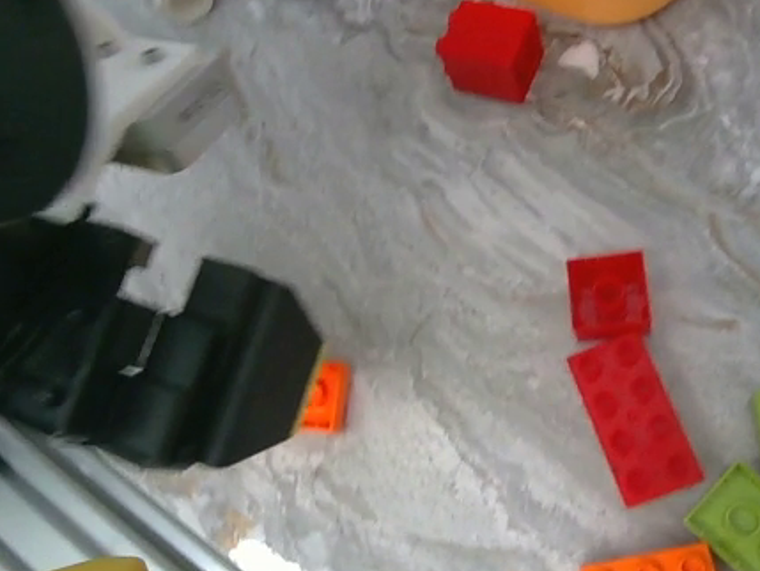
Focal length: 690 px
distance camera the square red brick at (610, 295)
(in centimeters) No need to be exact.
28 centimeters
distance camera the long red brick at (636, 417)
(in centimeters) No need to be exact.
27 centimeters
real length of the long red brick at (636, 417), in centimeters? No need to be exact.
6 centimeters
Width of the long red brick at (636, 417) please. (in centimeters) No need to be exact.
3 centimeters
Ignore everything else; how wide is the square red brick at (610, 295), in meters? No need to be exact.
0.03 meters
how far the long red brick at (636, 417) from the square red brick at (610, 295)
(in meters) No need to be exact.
0.05 meters
